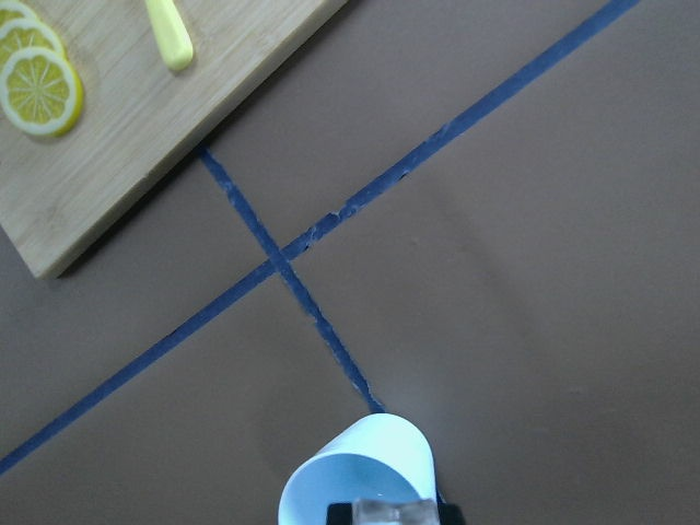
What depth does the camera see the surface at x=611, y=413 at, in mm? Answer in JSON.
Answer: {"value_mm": 285}
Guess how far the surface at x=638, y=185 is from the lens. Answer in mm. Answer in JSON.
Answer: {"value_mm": 278}
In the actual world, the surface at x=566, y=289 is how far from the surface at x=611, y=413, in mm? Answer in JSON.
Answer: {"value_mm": 75}
